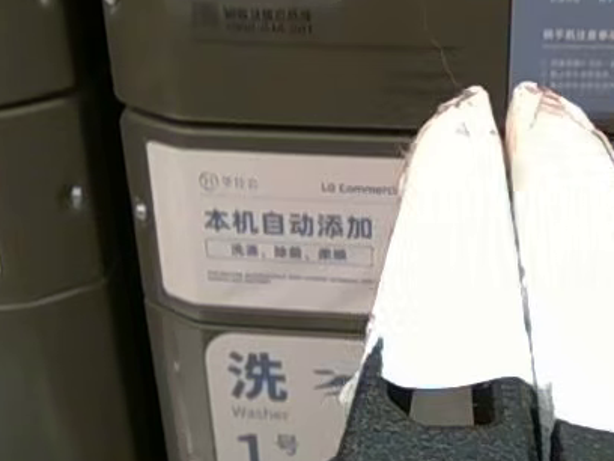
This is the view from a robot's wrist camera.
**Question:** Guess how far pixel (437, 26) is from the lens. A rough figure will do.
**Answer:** Roughly 50 centimetres.

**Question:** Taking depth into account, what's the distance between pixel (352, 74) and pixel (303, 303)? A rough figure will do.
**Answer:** Roughly 15 centimetres.

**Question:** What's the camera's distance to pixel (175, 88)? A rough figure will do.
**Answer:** Roughly 55 centimetres.

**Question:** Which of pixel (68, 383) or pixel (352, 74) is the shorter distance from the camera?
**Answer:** Pixel (352, 74).

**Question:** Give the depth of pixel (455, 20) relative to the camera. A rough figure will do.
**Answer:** Roughly 50 centimetres.

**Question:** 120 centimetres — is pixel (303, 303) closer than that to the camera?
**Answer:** Yes.

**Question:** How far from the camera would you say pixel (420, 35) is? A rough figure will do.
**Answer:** Roughly 50 centimetres.

